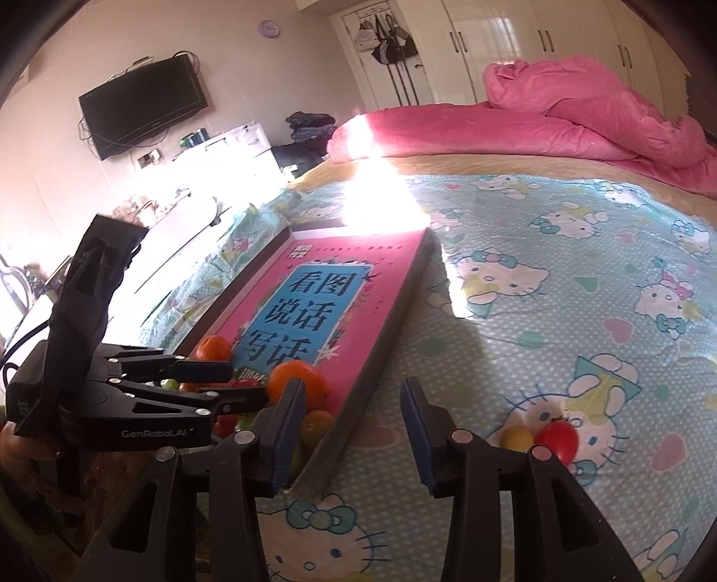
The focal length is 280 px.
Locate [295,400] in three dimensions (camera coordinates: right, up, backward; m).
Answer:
(-0.025, -0.035, -0.106)

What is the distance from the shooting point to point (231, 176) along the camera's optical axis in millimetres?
1265

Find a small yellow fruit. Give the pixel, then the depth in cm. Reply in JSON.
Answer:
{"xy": [518, 438], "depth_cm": 12.9}

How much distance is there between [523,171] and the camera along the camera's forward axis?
0.394m

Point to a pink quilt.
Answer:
(560, 121)

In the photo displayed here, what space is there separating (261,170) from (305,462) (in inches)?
64.81

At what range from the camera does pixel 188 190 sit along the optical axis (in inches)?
45.69

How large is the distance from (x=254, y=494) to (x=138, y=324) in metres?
0.549

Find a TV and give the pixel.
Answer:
(144, 105)

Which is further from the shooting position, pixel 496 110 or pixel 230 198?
pixel 230 198

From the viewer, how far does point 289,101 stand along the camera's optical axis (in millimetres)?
1796

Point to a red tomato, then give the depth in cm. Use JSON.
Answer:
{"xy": [557, 441], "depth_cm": 11.3}

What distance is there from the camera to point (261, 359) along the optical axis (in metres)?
0.252

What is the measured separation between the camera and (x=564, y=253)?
232 mm

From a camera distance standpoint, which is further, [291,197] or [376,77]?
[376,77]

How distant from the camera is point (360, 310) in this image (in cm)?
25.9

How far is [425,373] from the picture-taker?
0.197 meters

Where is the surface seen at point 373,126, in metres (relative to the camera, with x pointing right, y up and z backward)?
(0.058, 0.586, -0.720)

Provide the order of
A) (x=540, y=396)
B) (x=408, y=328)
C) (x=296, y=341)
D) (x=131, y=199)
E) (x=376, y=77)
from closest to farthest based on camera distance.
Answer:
(x=540, y=396) → (x=408, y=328) → (x=296, y=341) → (x=131, y=199) → (x=376, y=77)

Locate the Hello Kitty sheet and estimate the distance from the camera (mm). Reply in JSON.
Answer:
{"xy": [538, 291], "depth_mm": 214}

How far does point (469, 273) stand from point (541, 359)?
11.9 centimetres

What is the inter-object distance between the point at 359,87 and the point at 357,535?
3.739 metres
